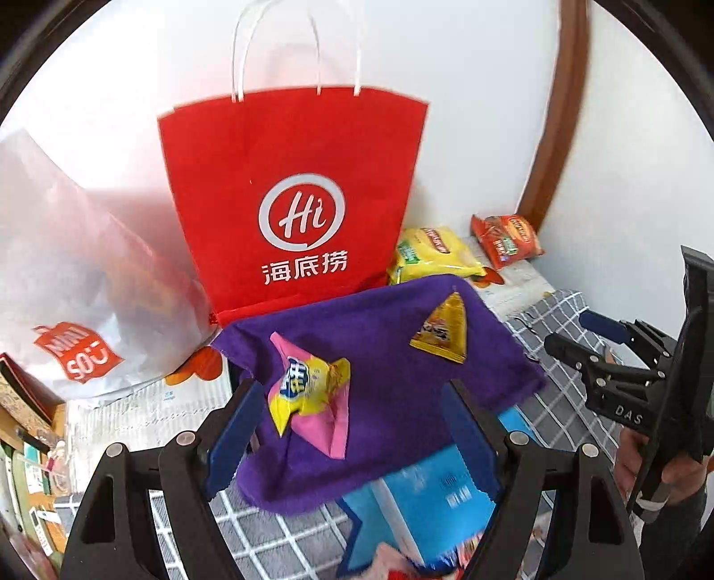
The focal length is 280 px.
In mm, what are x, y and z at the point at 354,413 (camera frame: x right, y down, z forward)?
(3, 108, 272)

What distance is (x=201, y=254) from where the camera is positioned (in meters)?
0.23

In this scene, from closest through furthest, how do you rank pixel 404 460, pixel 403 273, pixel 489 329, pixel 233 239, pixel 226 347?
pixel 404 460, pixel 233 239, pixel 226 347, pixel 489 329, pixel 403 273

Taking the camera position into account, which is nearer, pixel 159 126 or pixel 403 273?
pixel 159 126

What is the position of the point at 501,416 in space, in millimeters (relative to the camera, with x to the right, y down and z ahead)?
(145, 103, 222)

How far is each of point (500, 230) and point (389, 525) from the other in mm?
535

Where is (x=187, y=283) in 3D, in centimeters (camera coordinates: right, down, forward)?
(-19.6, -3.1, 28.5)

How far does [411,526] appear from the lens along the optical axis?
156 mm

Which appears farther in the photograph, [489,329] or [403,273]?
[403,273]

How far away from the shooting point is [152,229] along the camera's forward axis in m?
0.27

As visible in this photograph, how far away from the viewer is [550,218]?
0.52m

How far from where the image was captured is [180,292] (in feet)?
0.87

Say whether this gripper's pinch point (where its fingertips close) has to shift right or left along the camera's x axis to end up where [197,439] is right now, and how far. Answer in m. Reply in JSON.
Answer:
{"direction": "left", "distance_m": 0.047}

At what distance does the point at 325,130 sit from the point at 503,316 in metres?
0.36

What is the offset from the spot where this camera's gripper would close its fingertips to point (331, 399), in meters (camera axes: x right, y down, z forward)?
(-0.019, 0.050, 0.120)

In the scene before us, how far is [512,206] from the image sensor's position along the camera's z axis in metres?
0.56

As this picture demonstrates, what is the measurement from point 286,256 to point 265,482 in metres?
0.22

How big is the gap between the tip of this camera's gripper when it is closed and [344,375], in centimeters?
15.9

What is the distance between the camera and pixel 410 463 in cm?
19.9

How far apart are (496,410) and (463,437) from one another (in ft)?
0.68

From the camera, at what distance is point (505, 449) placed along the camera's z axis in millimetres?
65

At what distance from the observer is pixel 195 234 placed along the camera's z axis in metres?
0.21

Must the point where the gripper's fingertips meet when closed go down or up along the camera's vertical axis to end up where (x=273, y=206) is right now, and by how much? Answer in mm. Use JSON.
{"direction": "up", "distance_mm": 127}

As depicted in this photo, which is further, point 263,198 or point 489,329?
point 489,329

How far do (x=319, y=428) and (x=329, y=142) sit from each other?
247mm

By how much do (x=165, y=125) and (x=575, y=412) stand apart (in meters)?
0.55

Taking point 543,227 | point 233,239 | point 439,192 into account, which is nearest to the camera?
point 233,239
